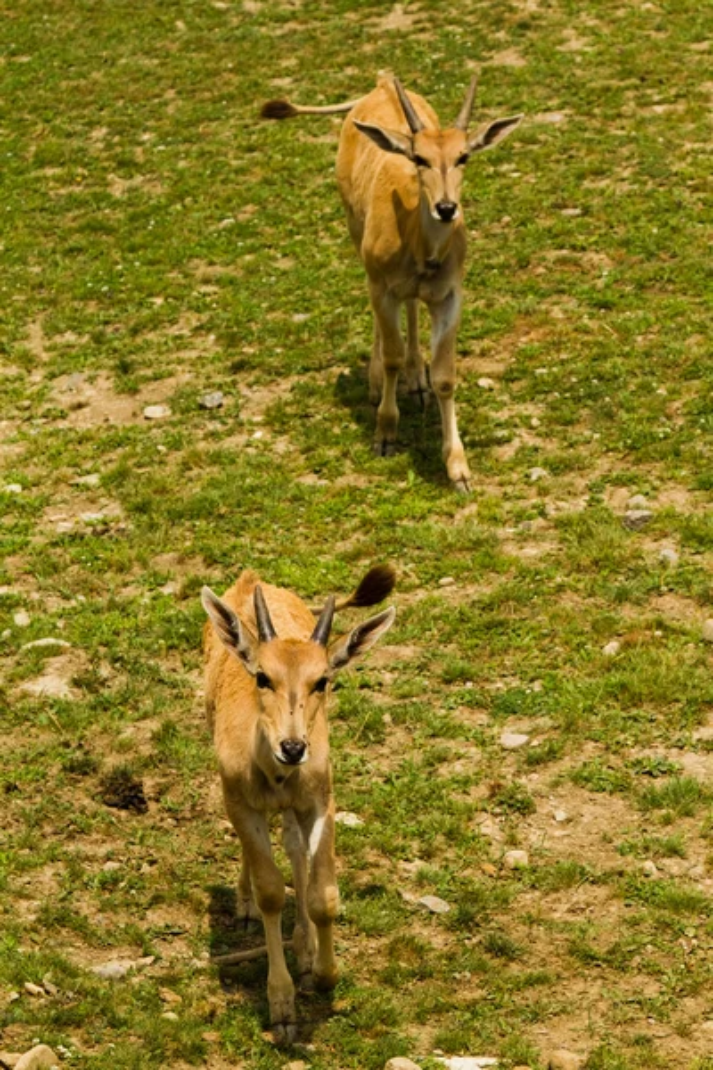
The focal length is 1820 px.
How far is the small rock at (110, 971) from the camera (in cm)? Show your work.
Edges: (92, 968), (134, 967)
Actual size: about 22.7 cm
Size in the image = sqrt((134 - 92)^2 + (968 - 967)^2) = 42 px
Distance = focal length * actual size / size in the image = 1820 * 22.7 / 42 = 983.7 cm
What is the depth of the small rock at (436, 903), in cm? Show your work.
Edges: (420, 897), (448, 911)
Actual size: about 18.1 cm
Size in the image = sqrt((448 - 420)^2 + (911 - 897)^2) = 31 px
Distance = focal length * actual size / size in the image = 1820 * 18.1 / 31 = 1062.6 cm
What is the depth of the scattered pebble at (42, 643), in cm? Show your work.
Edges: (21, 647), (70, 643)
Actual size: about 35.9 cm
Size in the image = sqrt((70 - 21)^2 + (647 - 643)^2) = 49 px
Distance = focal length * actual size / size in the image = 1820 * 35.9 / 49 = 1333.4 cm
